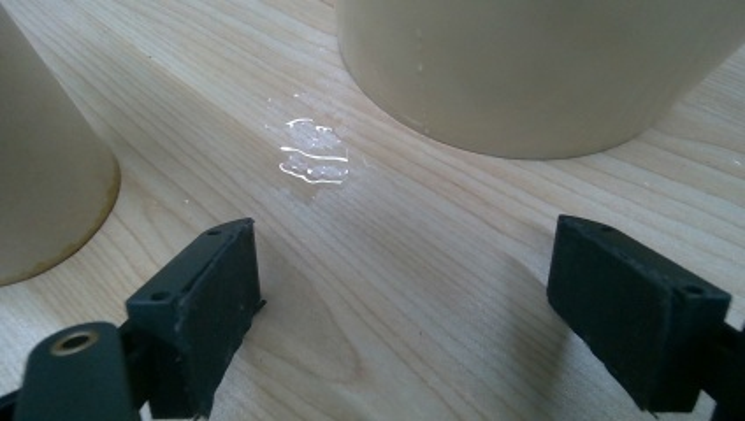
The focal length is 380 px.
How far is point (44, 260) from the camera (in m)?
0.103
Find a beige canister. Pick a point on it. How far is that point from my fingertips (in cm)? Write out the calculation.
Where the fingertips would meet: at (402, 232), depth ≈ 11.2 cm
Beige canister: at (536, 79), depth ≈ 9.5 cm
Ahead = object depth − fingertip depth = 9.5 − 11.2 = -1.7 cm
Right of the fingertips ≈ 3.3 cm
Down from the fingertips ≈ -3.9 cm
Straight-line distance = √(ahead² + right² + down²) = √((-1.7)² + 3.3² + (-3.9)²) = 5.4 cm
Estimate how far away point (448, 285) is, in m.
0.103
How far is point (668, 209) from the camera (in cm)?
11.5
